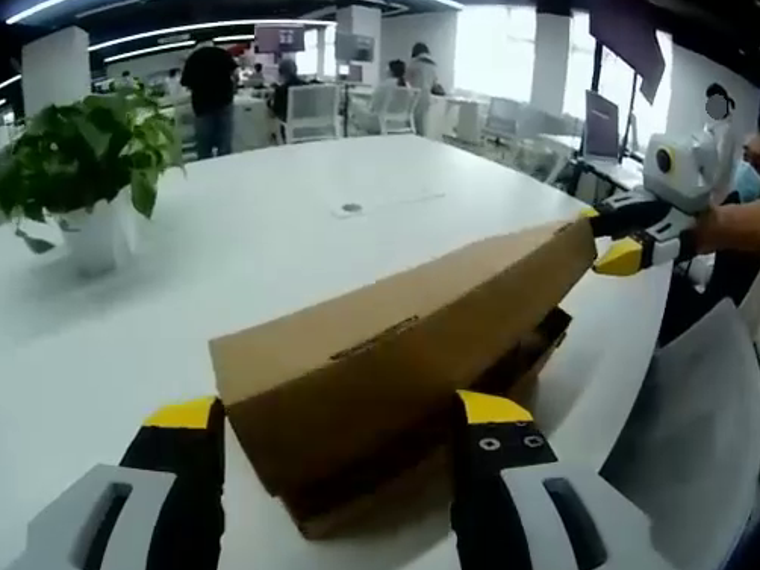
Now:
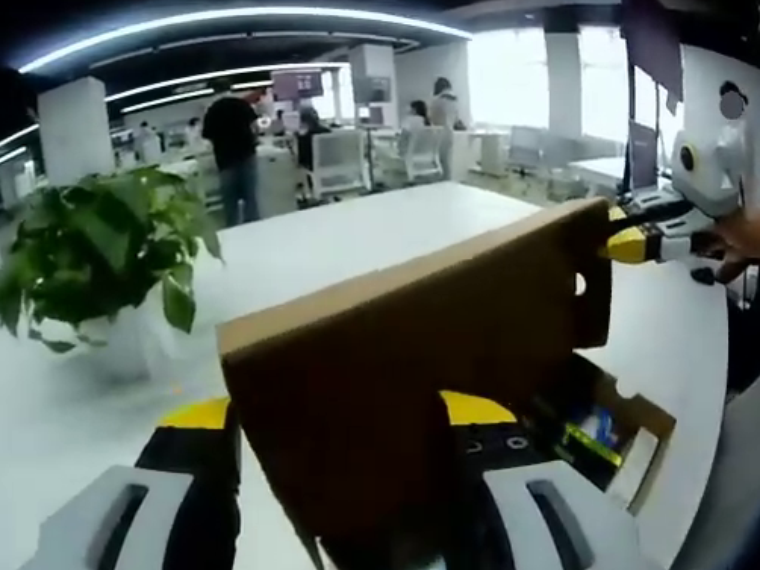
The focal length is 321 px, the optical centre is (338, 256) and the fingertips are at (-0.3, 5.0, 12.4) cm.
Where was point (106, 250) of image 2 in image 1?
[93, 142]
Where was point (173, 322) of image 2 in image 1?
[138, 208]
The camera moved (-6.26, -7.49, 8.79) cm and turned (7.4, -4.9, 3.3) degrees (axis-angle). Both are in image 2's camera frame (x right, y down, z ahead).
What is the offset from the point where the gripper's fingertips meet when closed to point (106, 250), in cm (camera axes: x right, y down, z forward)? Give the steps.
Match in image 1: (93, 142)
Lens distortion: too large to triangulate
Depth by eye ≈ 24.5 cm
Right of the camera ≈ -21.9 cm
Down from the camera ≈ -0.6 cm
From the fingertips = (right, down, depth) - fingertips = (-21.9, -0.6, 24.5) - (-0.3, 5.0, 12.4) = (-21.6, -5.6, 12.1) cm
Would closing now pinch that exact spot? no
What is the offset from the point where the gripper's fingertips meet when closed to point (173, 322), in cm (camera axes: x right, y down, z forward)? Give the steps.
Match in image 1: (138, 208)
Lens distortion: too large to triangulate
Depth by eye ≈ 31.6 cm
Right of the camera ≈ -18.3 cm
Down from the camera ≈ 7.2 cm
From the fingertips = (right, down, depth) - fingertips = (-18.3, 7.2, 31.6) - (-0.3, 5.0, 12.4) = (-18.0, 2.2, 19.2) cm
Would closing now pinch that exact spot? no
